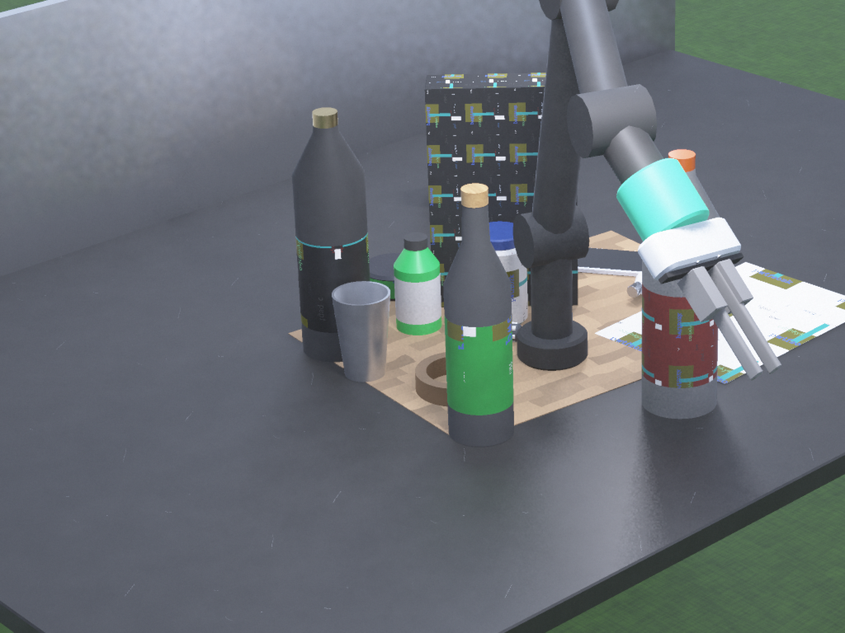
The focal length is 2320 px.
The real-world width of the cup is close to 0.2 ft.
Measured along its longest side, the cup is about 0.4 ft.
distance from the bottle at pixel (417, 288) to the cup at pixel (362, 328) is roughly 0.5 ft
